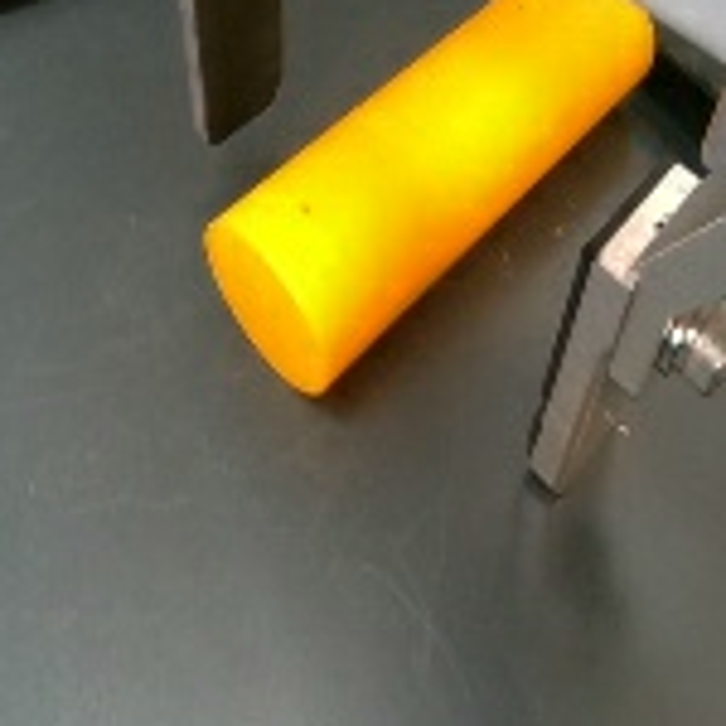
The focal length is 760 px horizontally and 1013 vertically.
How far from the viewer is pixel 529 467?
0.132 m

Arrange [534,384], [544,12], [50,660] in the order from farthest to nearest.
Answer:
1. [544,12]
2. [534,384]
3. [50,660]

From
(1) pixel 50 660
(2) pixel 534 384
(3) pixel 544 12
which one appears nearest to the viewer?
(1) pixel 50 660

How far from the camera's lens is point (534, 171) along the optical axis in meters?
0.154

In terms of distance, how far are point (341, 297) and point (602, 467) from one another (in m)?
0.050

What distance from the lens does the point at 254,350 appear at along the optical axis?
14.8 cm

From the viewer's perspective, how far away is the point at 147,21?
0.210 meters

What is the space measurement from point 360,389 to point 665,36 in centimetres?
9.8

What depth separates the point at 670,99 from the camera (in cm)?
18.0

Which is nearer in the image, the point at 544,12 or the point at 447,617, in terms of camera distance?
the point at 447,617

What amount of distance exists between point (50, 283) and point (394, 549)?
0.285ft

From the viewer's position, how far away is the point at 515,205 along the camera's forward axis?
0.550ft

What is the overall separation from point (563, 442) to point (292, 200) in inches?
2.18

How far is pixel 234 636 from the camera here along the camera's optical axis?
11.8 cm

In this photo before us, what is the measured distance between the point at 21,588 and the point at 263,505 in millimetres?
41

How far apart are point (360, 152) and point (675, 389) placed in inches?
2.62

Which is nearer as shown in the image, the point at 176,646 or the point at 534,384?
the point at 176,646

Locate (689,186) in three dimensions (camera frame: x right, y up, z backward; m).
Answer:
(0.045, 0.018, -0.106)

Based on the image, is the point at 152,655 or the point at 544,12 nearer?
the point at 152,655

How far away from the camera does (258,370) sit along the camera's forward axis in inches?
5.73

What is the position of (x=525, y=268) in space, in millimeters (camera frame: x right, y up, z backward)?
(33, 14, -158)

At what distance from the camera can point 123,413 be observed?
0.141m

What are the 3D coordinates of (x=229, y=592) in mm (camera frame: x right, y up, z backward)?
(-22, -28, -122)
